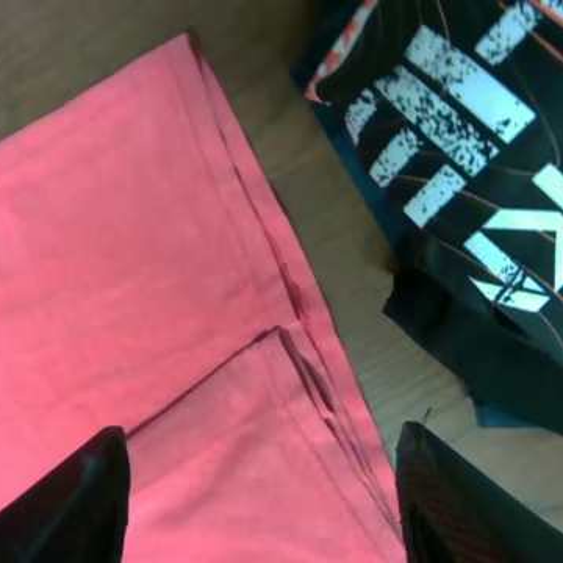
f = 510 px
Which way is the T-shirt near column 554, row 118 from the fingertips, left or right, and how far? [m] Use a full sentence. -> Measured sideways from the fingers, the position of the T-shirt near column 554, row 118 is 0.09 m to the right.
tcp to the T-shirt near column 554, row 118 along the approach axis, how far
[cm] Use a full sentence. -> The approach-axis offset between the TCP and the T-shirt near column 554, row 118 is 9 cm.
